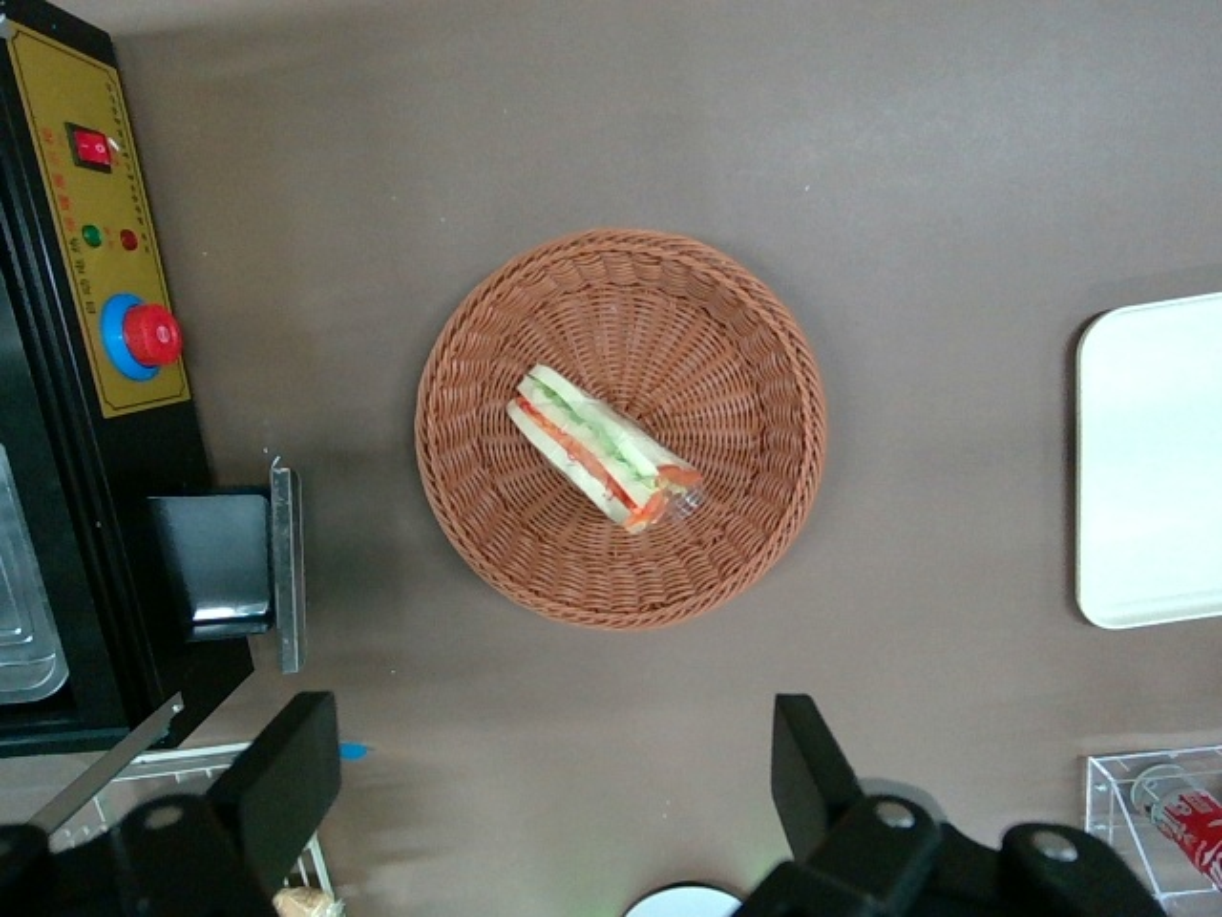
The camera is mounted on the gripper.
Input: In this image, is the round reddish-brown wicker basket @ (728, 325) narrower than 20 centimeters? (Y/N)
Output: N.
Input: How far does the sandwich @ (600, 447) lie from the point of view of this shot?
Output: Maybe 49.3 centimeters.
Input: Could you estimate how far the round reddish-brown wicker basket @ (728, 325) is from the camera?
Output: About 54.4 centimeters.
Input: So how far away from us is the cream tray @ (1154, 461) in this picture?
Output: Roughly 57.9 centimeters from the viewpoint.
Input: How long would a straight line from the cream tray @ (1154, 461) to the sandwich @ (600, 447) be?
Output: I'd say 44.3 centimeters.
